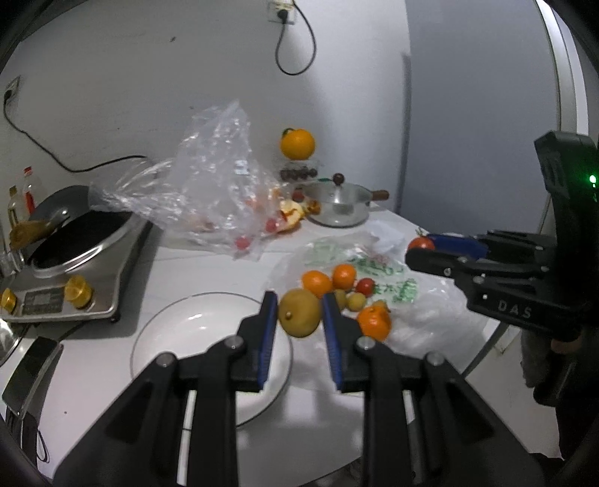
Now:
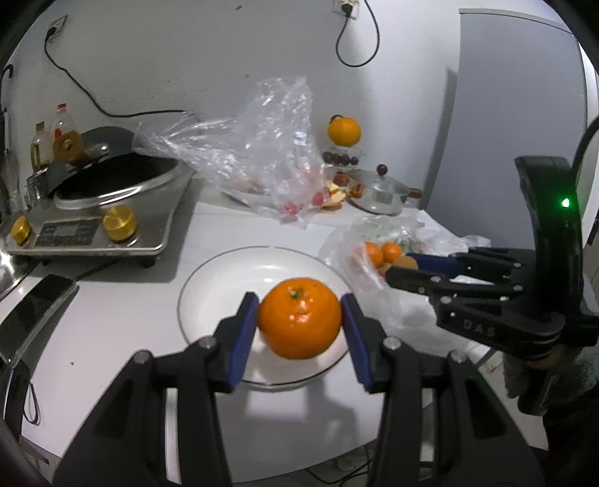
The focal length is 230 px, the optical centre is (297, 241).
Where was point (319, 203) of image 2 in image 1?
[272, 229]
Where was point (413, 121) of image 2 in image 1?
[374, 116]
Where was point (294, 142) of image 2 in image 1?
[236, 172]
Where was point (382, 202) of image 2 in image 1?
[343, 213]
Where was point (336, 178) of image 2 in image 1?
[295, 195]
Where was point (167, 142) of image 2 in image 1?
[117, 197]
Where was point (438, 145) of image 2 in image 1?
[406, 136]
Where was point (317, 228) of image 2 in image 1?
[271, 257]
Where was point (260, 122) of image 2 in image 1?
[191, 163]
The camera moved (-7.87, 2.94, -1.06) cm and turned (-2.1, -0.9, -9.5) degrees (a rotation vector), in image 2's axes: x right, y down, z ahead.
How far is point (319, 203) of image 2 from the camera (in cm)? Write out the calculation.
In image 1: (272, 229)
Lens distortion: small
Without the rotation = (272, 229) rotated by (2.1, 0.9, 9.5) degrees = (279, 217)
Shift in x = 279 - 319 = -40 px
Pixels from centre = 279 - 297 = -18 px
Depth = (focal length * move right - pixels from centre * move ahead) / shift = (230 * (-7.87) - (-18) * (-1.06)) / (-40) = (-1810.1 - 19.08) / (-40) = -1829.18 / (-40) = 45.7 cm
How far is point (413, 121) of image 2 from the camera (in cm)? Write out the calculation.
In image 1: (374, 116)
Lens distortion: too large to triangulate
Depth ≈ 74.6 cm
